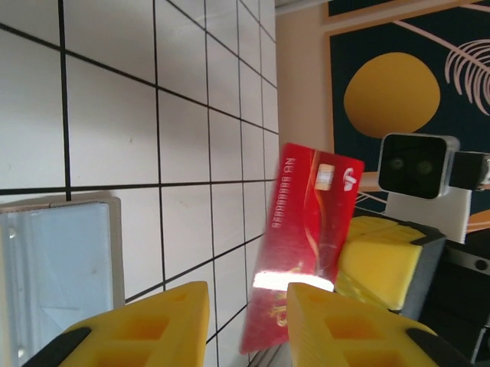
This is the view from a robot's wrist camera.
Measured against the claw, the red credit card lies right.
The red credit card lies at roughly 12 cm from the camera.
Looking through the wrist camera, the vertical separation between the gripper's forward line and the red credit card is 2 cm up.
